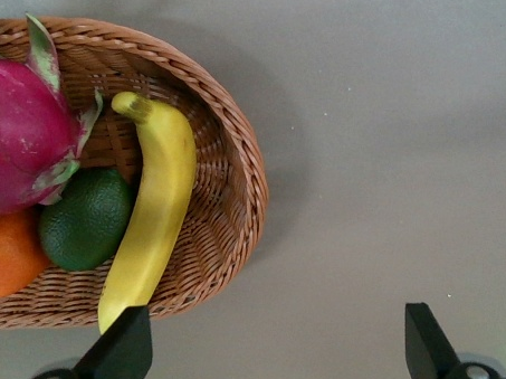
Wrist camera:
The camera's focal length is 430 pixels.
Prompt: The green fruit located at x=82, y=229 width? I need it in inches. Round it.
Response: 2 inches, roughly.

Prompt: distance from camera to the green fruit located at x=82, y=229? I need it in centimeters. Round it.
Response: I'd estimate 32 centimeters.

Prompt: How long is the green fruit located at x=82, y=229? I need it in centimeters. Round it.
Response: That's around 8 centimeters.

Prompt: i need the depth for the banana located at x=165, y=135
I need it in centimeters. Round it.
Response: Maybe 31 centimeters.

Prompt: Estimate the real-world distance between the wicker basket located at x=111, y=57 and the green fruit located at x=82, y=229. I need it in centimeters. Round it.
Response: It's about 13 centimeters.

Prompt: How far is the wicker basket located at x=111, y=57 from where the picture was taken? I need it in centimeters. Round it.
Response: Roughly 31 centimeters.

